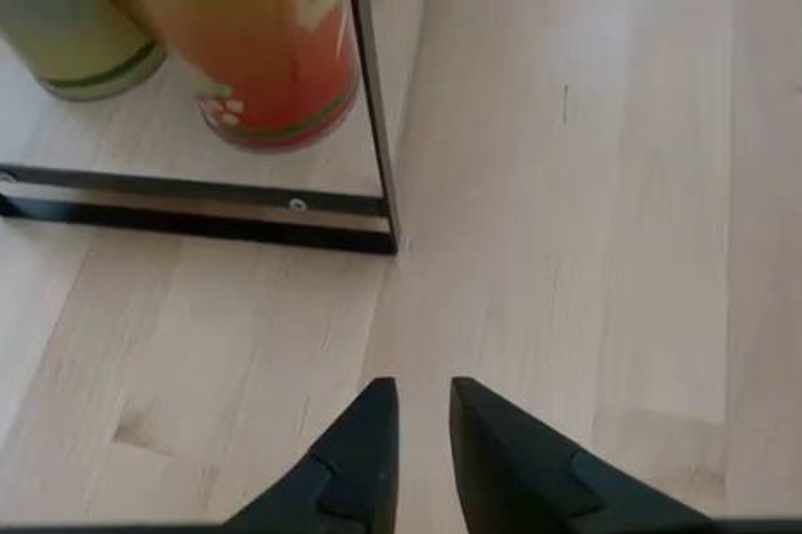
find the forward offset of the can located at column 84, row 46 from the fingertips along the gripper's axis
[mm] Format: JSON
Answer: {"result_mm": 143}
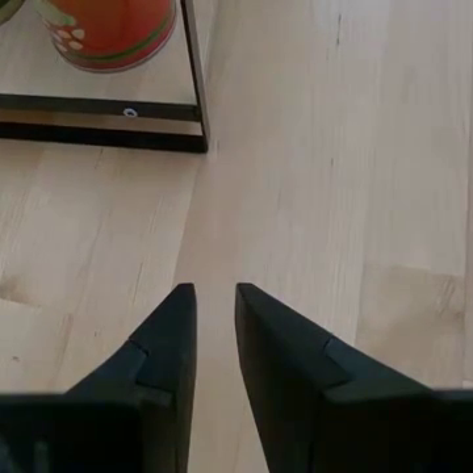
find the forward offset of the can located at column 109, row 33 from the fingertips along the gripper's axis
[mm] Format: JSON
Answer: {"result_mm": 114}
